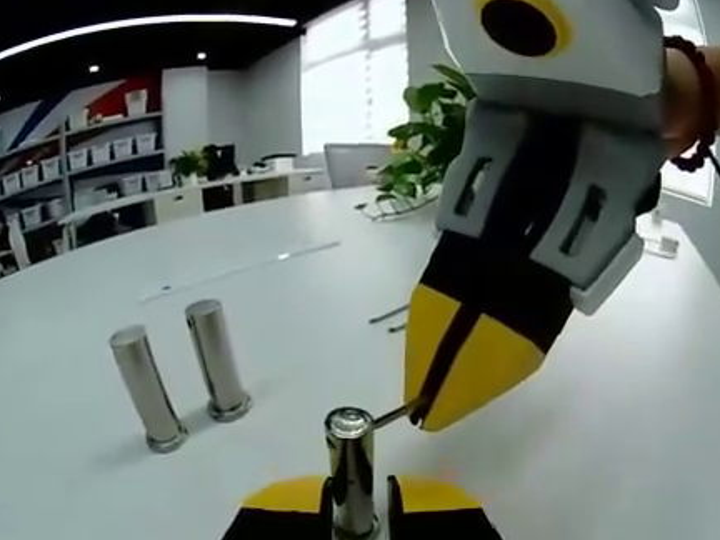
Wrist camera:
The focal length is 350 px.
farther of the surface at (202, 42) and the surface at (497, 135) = The surface at (202, 42).
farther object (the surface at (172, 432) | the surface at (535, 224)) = The surface at (172, 432).
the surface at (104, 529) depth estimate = 3.7 inches.
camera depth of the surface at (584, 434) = 6.0 inches.
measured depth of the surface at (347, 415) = 3.7 inches.
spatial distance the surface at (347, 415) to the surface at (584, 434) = 5.9 inches.
